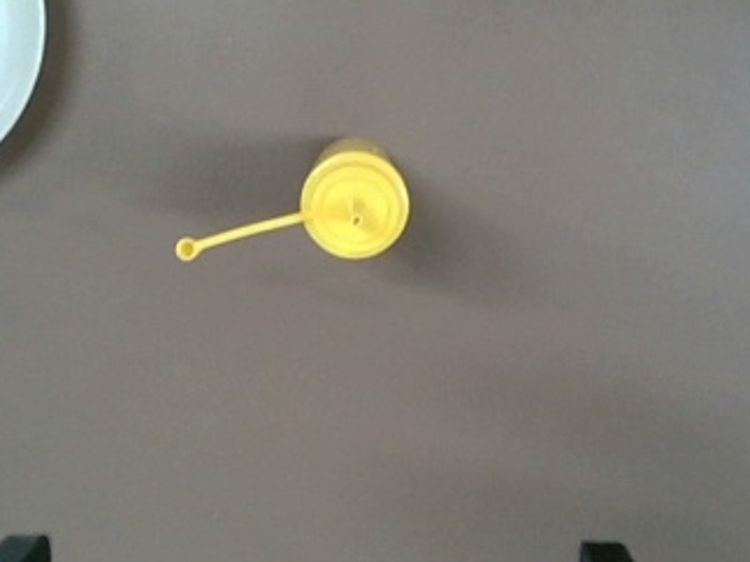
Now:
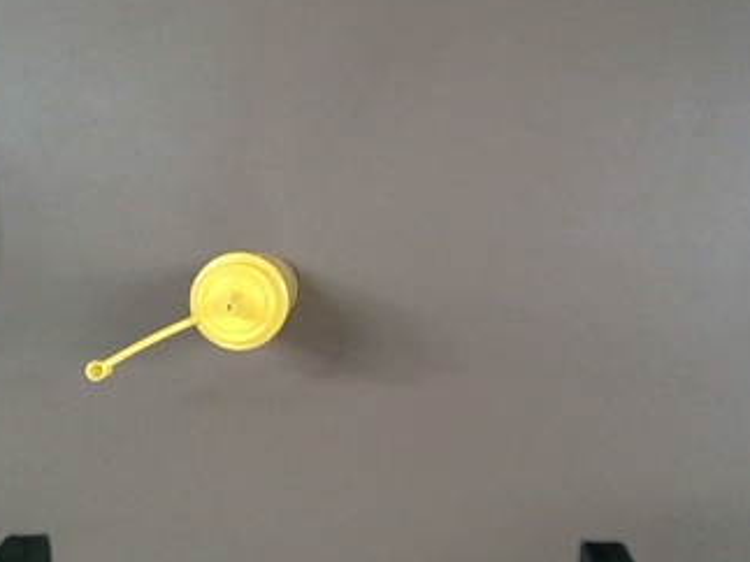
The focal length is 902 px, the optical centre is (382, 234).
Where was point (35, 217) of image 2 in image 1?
[126, 50]
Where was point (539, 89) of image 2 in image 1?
[699, 19]
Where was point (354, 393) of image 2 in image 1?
[429, 303]
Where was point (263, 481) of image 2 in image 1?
[318, 373]
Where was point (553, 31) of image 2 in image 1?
out of view
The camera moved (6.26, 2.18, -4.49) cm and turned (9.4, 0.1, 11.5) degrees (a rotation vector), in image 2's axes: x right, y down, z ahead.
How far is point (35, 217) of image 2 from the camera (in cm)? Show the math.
Same point in image 1: (126, 50)
Lens distortion: small
Corrected for the turn = (126, 50) rotated by (-9.4, -0.1, -11.5) degrees = (112, 253)
Parallax in x = 112 - 35 = 77 px
Pixels from centre = 112 - 382 = -270 px
Depth = (focal length * move right - pixels from centre * move ahead) / parallax = (902 * 6.26 - (-270) * (-4.49)) / 77 = (5646.52 - 1212.3) / 77 = 4434.22 / 77 = 57.6 cm
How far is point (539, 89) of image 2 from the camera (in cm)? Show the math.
Same point in image 1: (699, 19)
Lens distortion: small
Corrected for the turn = (699, 19) rotated by (-9.4, -0.1, -11.5) degrees = (655, 114)
Parallax in x = 655 - 539 = 116 px
Pixels from centre = 655 - 382 = 273 px
Depth = (focal length * move right - pixels from centre * move ahead) / parallax = (902 * 6.26 - 273 * (-4.49)) / 116 = (5646.52 - (-1225.77)) / 116 = 6872.29 / 116 = 59.2 cm
